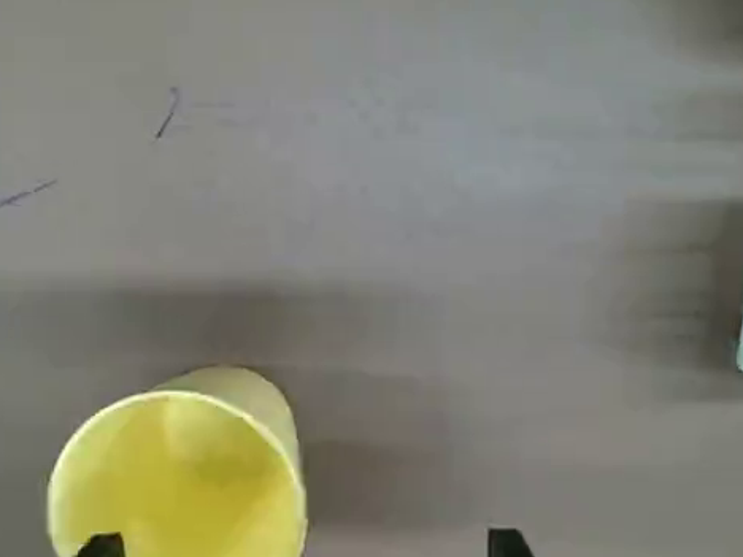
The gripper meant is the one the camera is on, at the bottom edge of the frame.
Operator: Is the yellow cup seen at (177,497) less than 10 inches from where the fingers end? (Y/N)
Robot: Y
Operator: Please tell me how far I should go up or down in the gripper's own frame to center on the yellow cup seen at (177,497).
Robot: down: 1.0 inches
